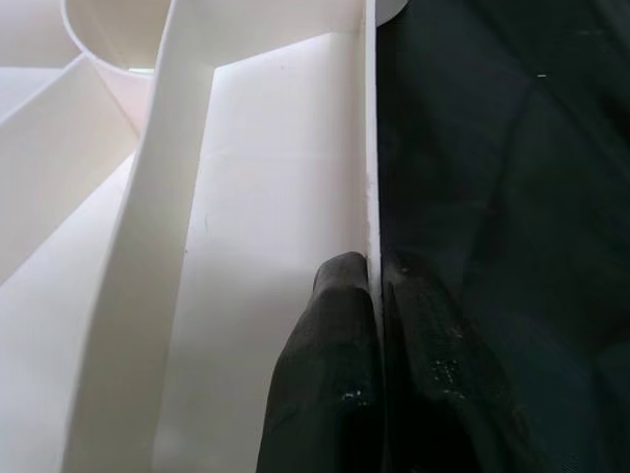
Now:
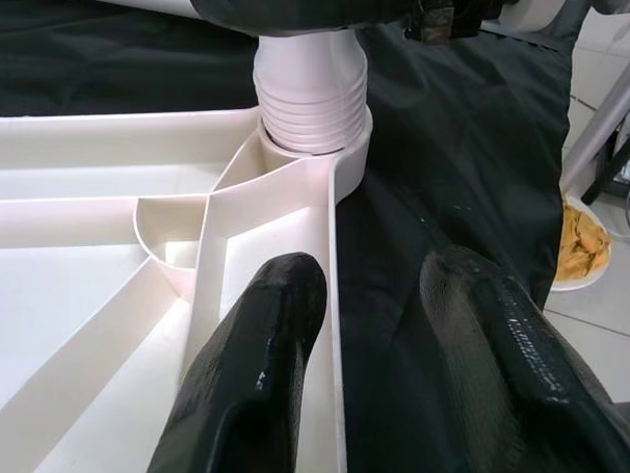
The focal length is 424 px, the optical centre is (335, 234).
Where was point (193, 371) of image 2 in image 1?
on the gripper
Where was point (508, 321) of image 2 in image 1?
on the gripper
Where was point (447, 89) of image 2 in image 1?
out of view
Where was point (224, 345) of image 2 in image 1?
on the gripper
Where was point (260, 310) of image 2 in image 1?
on the gripper
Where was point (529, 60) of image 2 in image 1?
out of view
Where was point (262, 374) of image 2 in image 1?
on the gripper
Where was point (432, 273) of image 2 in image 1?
on the gripper
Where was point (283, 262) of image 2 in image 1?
on the gripper
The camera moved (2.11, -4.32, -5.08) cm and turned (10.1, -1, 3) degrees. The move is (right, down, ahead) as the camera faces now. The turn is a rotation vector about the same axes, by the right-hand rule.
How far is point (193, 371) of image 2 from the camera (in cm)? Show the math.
In image 1: it moves with the camera, so can't triangulate
Depth ≈ 6.5 cm
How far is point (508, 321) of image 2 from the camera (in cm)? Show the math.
In image 1: it moves with the camera, so can't triangulate
Depth ≈ 6.6 cm
